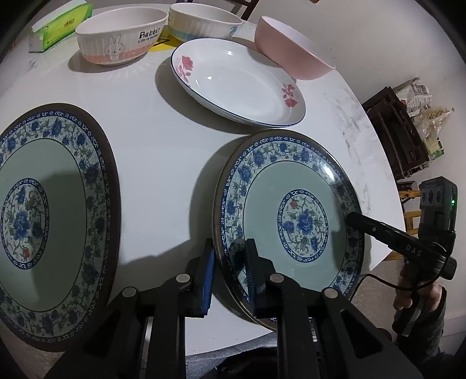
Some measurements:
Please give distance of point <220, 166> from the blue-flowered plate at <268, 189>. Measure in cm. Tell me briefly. It comes to 4.6 cm.
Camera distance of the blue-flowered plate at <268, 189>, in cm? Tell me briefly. Approximately 15.5 cm.
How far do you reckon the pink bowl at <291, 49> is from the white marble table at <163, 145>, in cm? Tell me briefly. roughly 21.2 cm
